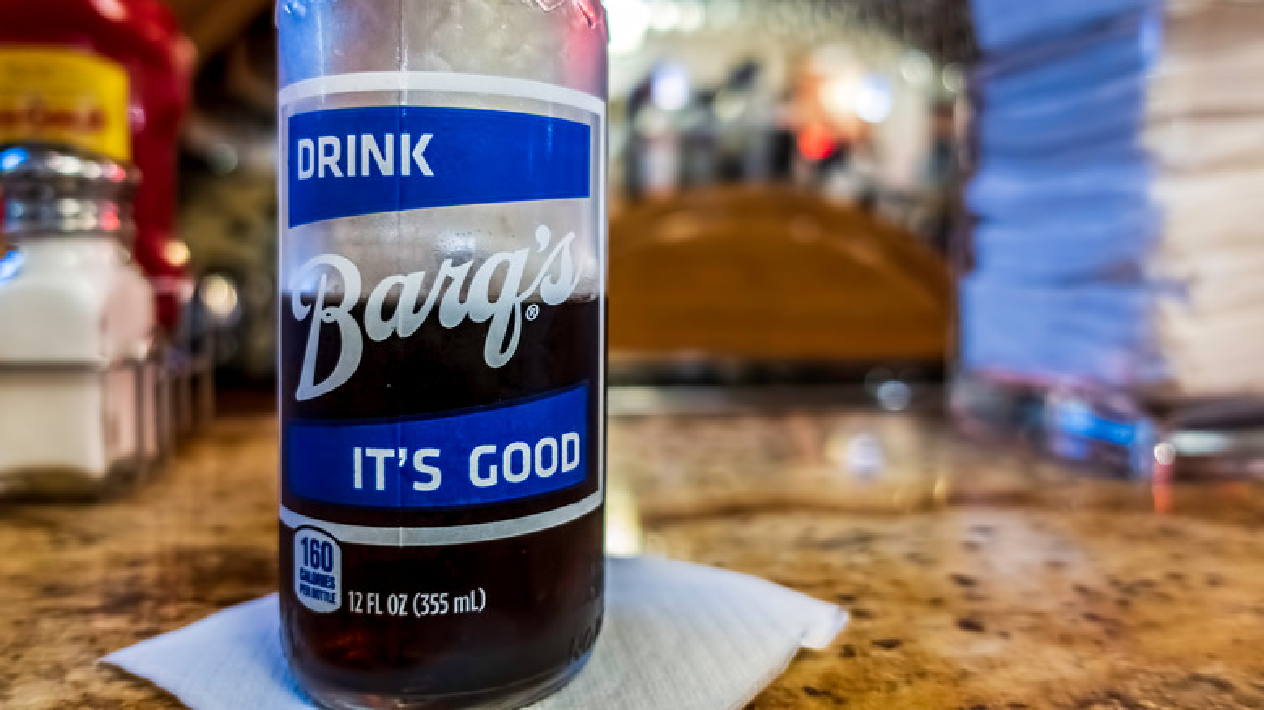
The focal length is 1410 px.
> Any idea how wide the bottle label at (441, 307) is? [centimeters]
5.9cm
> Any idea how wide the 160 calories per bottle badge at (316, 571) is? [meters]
0.009m
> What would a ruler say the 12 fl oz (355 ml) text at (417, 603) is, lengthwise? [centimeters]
2.5cm
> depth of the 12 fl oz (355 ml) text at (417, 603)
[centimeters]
25.7cm
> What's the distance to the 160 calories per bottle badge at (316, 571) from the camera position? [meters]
0.264m
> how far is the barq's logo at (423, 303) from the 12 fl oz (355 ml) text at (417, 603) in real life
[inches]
2.2in
